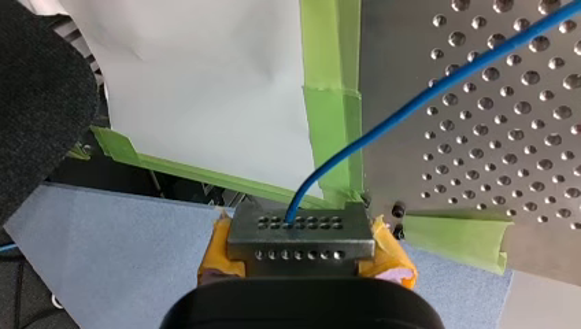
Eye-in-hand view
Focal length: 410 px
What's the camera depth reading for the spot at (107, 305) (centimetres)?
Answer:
63.6 centimeters
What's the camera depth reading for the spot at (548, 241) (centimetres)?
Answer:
30.8 centimeters
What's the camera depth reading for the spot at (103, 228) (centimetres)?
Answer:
51.5 centimeters
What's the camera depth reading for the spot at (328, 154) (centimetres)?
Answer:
34.3 centimeters
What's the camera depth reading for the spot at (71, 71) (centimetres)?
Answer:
41.1 centimeters
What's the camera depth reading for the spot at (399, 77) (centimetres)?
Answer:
26.4 centimeters
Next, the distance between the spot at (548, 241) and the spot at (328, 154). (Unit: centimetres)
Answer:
17.8 centimeters
